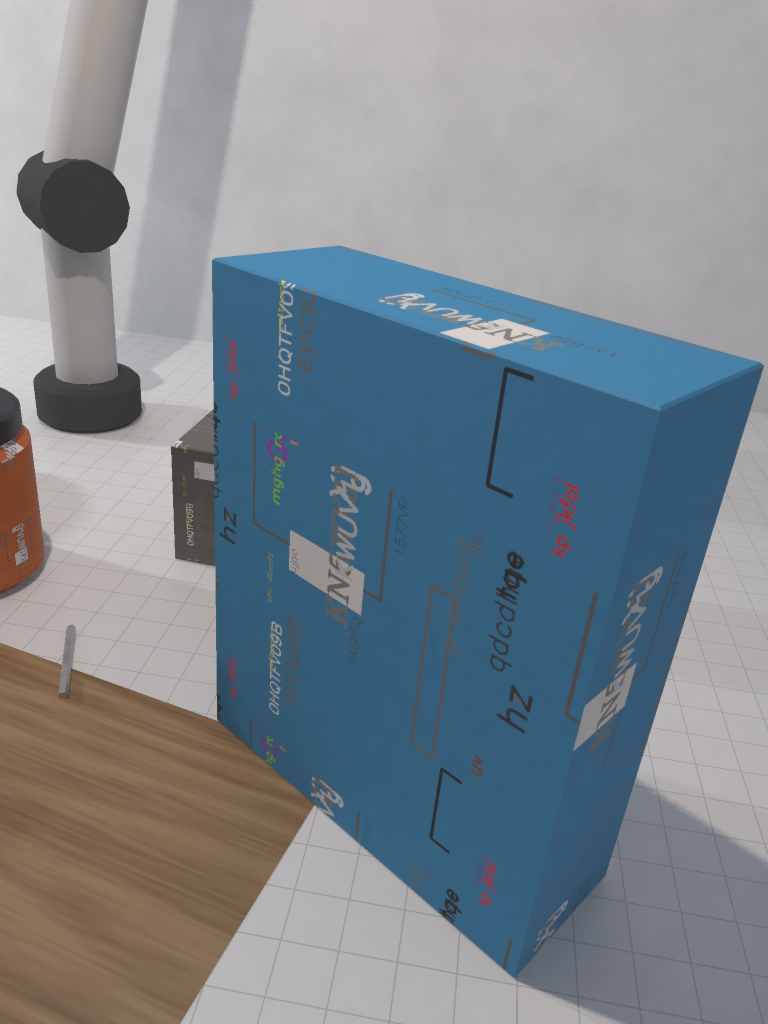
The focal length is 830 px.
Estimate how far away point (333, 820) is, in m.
0.327
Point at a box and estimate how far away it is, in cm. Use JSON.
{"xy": [457, 564], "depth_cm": 23.9}
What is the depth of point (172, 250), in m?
0.823
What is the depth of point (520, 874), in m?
0.259
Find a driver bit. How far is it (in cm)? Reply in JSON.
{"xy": [67, 662], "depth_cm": 39.2}
